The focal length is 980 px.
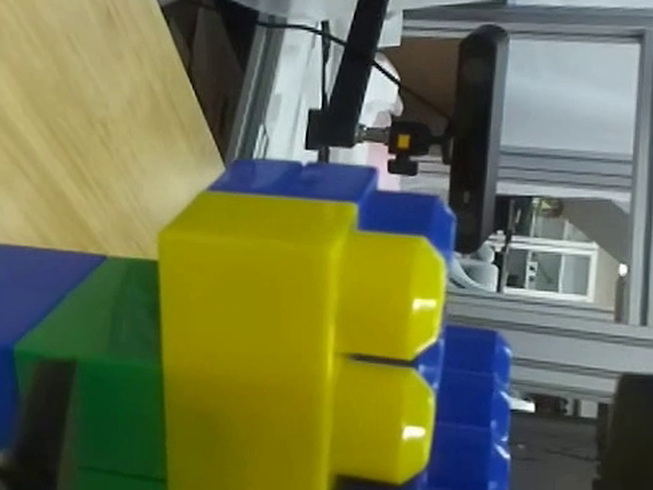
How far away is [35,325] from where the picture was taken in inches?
8.99

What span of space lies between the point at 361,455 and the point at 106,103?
1.102 feet

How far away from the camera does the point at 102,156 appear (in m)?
0.500

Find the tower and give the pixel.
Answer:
(249, 397)

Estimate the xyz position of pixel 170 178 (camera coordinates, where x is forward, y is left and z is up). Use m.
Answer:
(0.614, 0.099, 0.042)

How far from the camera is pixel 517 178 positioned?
2.013m

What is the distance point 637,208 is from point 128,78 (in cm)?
104.9

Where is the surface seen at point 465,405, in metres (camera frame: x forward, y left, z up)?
(0.277, -0.037, -0.044)

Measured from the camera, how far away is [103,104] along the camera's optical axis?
1.634 feet

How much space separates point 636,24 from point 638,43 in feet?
0.112

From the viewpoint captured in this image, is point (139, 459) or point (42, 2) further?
point (42, 2)

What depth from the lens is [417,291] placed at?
20.1 cm

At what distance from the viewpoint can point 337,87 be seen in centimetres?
86.2

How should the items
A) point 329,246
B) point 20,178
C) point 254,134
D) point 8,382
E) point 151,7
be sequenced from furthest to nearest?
point 254,134, point 151,7, point 20,178, point 8,382, point 329,246

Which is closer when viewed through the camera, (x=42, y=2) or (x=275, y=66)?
(x=42, y=2)

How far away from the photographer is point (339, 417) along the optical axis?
0.212 m

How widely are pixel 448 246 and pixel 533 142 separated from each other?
6.160 feet

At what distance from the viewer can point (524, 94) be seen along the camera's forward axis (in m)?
2.113
